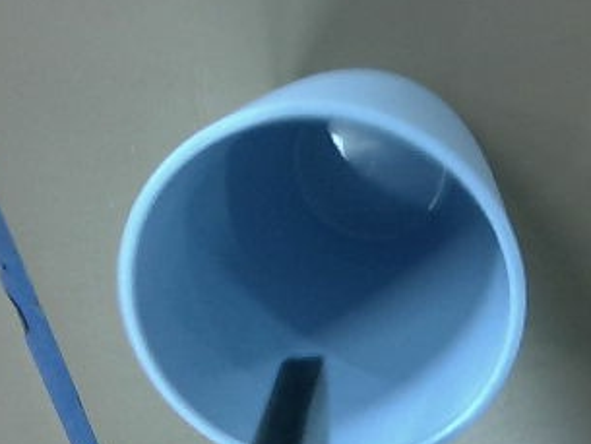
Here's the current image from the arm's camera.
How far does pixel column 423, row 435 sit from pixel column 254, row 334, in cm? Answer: approximately 5.4cm
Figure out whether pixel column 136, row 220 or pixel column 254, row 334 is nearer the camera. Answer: pixel column 136, row 220
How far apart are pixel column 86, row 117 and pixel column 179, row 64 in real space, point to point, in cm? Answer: approximately 3.5cm
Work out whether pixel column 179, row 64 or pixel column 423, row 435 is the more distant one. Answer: pixel column 179, row 64
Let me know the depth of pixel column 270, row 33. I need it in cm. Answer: approximately 26.8cm
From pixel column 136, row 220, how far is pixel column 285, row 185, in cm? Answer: approximately 9.8cm
